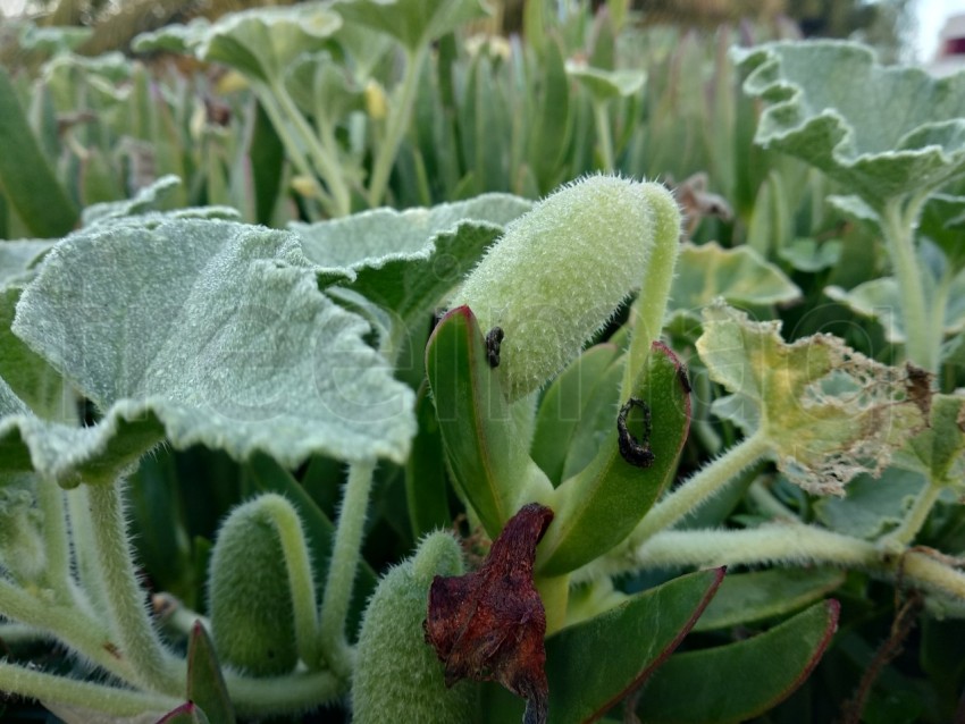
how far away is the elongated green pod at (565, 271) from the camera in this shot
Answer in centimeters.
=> About 23.7 centimeters.
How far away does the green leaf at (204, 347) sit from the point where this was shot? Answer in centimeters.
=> About 22.1 centimeters.
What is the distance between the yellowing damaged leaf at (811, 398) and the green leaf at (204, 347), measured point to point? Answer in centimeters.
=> About 11.7 centimeters.
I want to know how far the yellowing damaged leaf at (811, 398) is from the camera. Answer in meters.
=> About 0.261 meters.
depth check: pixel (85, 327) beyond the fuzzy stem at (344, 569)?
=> No.
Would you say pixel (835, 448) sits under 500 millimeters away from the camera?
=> Yes.
